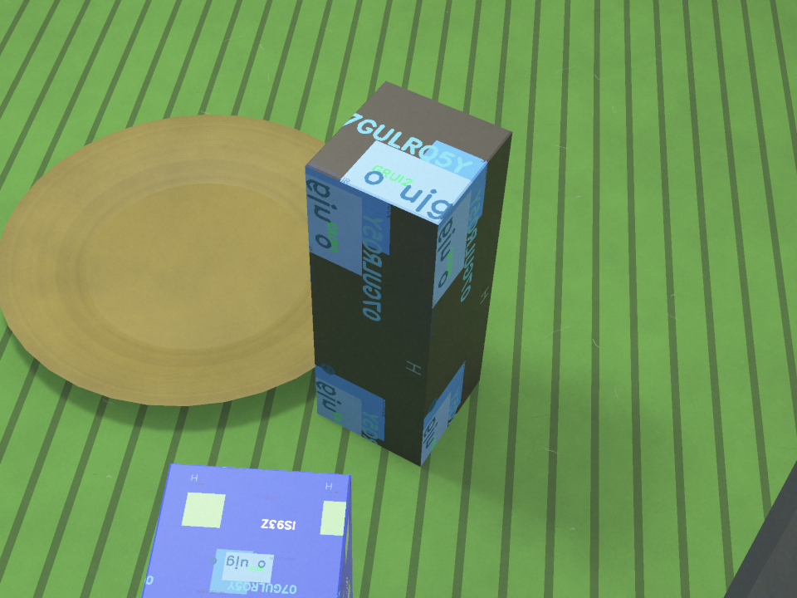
Question: For this image, is the camera closer to the plate at (168, 262) or not, when compared with the box at (403, 265)?
Answer: nope

Question: Which is closer to where the photo was taken from, the point at (149, 323) or the point at (209, 483)?
Answer: the point at (209, 483)

Question: Which is farther away in this picture, the point at (100, 71) or the point at (277, 536)?
Answer: the point at (100, 71)

